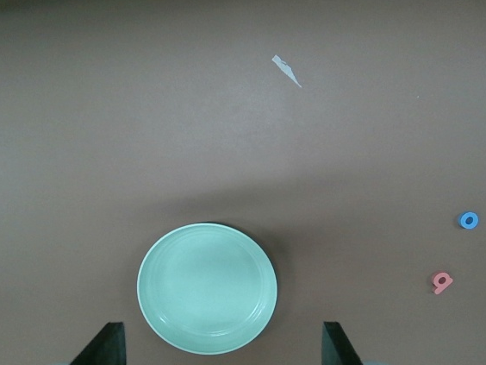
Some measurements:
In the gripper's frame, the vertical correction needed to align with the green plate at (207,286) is 8.8 cm down.
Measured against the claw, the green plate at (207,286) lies left.
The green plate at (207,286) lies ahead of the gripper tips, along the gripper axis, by 32.0 cm.
